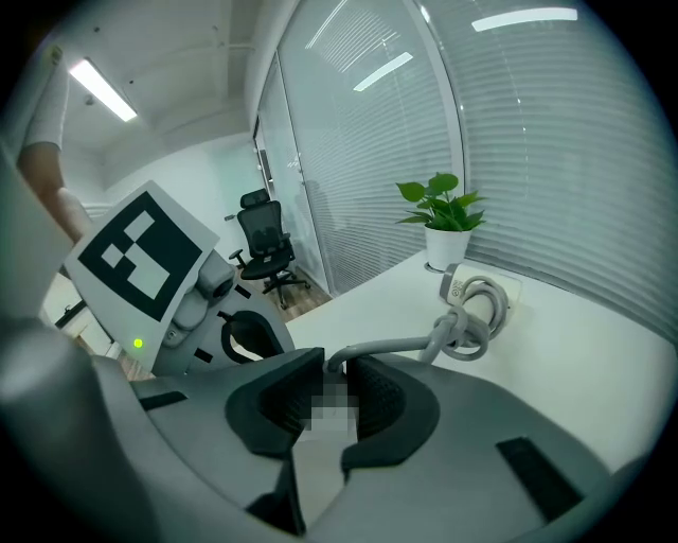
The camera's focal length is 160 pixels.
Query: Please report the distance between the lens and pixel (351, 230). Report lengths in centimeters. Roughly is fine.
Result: Around 92 cm.
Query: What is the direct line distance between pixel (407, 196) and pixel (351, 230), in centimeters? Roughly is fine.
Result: Around 57 cm.
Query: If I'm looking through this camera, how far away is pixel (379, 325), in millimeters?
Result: Around 246 mm.
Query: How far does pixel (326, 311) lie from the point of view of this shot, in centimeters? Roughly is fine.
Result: Around 30 cm.
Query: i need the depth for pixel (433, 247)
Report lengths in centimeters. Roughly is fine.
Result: Around 33 cm.
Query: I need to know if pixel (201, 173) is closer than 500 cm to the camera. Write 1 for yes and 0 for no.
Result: 1
